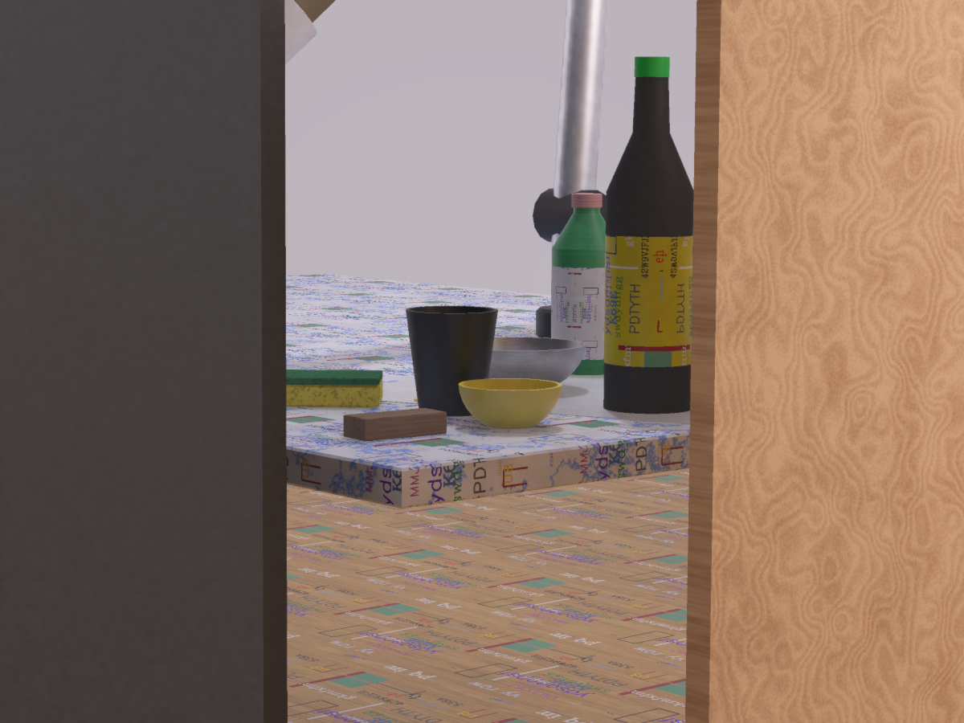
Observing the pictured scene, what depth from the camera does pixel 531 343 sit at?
2129 millimetres

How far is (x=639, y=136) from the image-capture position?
6.254ft

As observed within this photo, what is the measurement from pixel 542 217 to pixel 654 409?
0.669 m

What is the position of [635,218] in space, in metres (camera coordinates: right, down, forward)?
(0.129, -0.120, 1.893)

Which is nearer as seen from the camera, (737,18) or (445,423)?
(737,18)

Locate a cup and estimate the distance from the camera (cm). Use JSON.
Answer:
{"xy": [449, 352], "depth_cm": 187.4}

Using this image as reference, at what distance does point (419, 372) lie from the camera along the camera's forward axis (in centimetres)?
189.2

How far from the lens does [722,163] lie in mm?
1345

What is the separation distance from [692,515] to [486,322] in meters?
0.534

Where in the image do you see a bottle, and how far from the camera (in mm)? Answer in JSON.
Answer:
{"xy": [581, 282], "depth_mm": 2181}

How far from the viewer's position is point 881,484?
147.1 centimetres

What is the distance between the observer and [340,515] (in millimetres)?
5087

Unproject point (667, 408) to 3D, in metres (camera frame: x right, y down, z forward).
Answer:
(0.157, 0.040, 1.910)

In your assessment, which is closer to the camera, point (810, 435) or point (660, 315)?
point (810, 435)

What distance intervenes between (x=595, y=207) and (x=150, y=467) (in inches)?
27.92

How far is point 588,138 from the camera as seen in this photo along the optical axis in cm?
252.0

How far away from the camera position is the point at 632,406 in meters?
1.910

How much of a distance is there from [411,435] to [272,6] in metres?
0.413

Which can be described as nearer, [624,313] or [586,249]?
[624,313]
